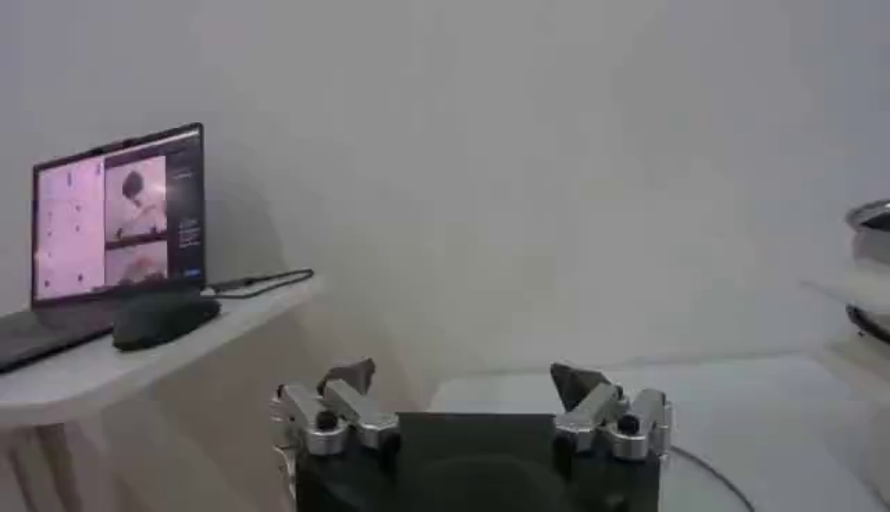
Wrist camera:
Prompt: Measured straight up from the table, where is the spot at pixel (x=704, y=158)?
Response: 272 mm

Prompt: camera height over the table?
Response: 313 mm

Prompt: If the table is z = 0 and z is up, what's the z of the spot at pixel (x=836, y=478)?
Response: 0 mm

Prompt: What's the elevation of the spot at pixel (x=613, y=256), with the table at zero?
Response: 159 mm

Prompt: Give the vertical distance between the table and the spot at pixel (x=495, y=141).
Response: 350 mm

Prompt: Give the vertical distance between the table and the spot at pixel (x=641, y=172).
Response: 268 mm

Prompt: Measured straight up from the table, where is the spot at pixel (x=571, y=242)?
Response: 187 mm

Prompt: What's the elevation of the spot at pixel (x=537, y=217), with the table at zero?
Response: 230 mm

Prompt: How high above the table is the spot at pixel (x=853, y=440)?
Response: 0 mm

